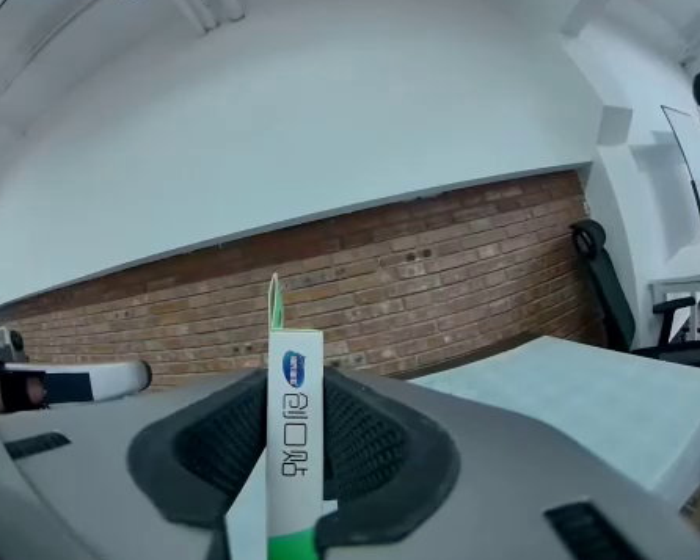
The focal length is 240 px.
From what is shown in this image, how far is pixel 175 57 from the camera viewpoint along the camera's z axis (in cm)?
76.2

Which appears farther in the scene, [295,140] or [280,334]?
[295,140]

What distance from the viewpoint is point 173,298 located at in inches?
35.29

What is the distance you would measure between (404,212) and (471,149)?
0.384 metres

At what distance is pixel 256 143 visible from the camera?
798 millimetres

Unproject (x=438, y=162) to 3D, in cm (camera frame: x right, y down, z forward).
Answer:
(35.7, -44.1, 85.0)

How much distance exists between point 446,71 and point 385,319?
45.93 inches

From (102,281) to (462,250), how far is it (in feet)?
5.895

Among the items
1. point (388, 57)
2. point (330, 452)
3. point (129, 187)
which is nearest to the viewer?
point (330, 452)

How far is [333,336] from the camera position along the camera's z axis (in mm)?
942

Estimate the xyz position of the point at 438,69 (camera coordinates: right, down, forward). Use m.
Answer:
(0.467, -0.955, 0.867)

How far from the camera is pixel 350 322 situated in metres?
0.947

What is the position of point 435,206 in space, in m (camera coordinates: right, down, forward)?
(0.370, -0.304, 0.980)

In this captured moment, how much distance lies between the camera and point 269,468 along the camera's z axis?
86 mm

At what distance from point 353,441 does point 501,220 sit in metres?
1.189

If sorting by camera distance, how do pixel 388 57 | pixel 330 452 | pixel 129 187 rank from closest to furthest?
pixel 330 452 < pixel 129 187 < pixel 388 57

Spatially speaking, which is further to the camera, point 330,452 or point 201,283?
point 201,283

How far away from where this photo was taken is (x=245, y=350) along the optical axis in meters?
0.916

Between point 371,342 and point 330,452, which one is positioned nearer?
point 330,452

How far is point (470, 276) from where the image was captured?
3.228 feet

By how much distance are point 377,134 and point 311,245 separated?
0.518 m

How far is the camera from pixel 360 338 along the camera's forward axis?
3.112 ft

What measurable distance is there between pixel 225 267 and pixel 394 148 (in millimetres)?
848
